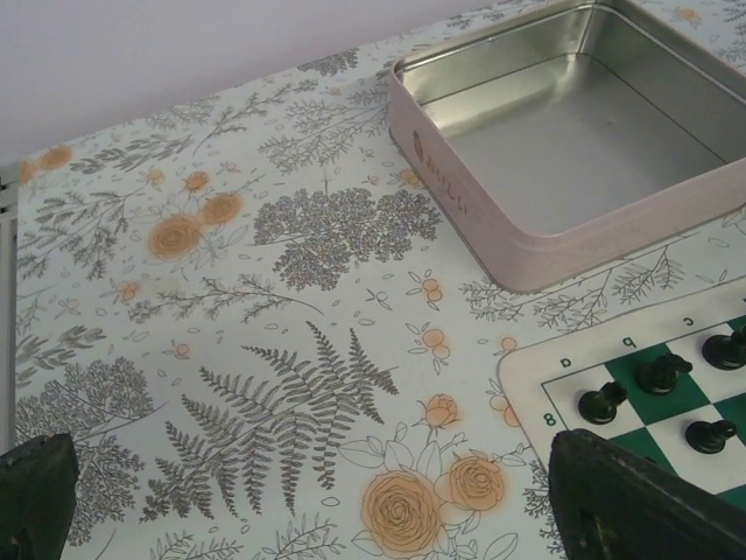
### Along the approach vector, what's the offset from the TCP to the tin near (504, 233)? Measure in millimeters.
Estimated 195 millimeters.

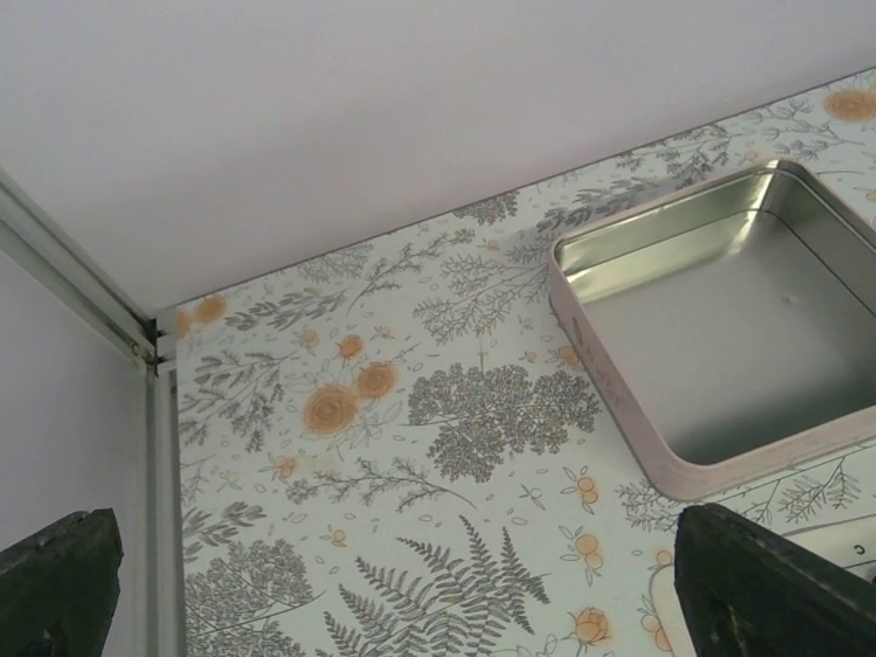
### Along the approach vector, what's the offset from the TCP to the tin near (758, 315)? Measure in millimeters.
Estimated 304 millimeters.

